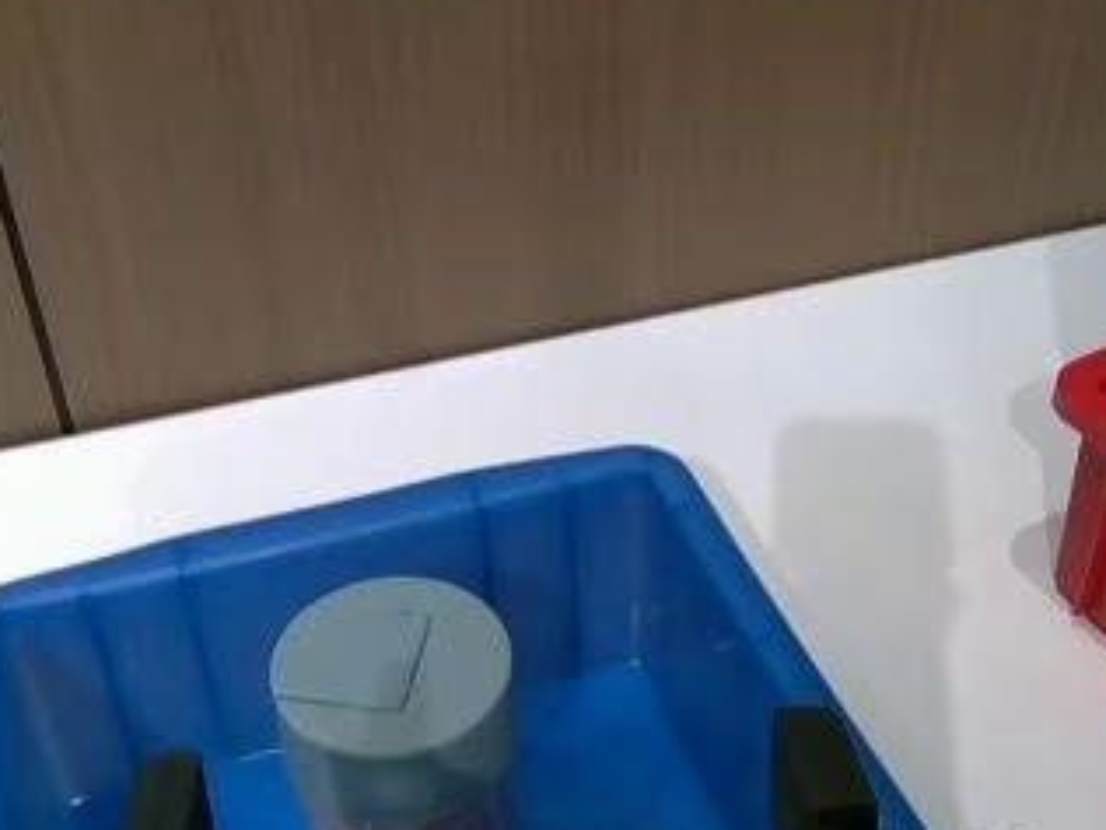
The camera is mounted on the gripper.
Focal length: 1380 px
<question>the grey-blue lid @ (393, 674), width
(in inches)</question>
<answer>2</answer>
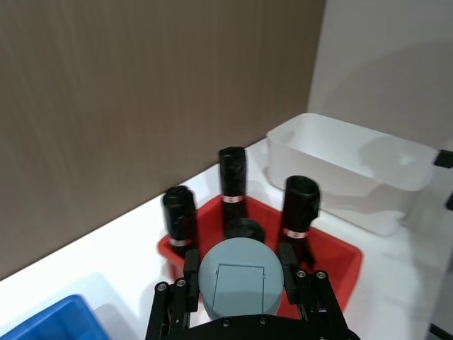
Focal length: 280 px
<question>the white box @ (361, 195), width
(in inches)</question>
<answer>10</answer>
